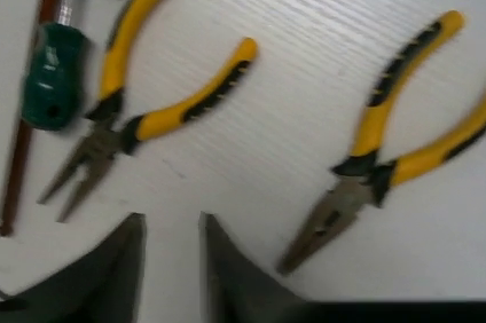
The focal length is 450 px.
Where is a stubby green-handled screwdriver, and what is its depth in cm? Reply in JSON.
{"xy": [52, 84], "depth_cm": 24.8}
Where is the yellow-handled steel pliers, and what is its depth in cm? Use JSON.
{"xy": [366, 179], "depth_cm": 23.7}
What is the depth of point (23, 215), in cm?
29.8
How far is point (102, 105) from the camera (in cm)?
26.0
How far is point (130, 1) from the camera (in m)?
0.24
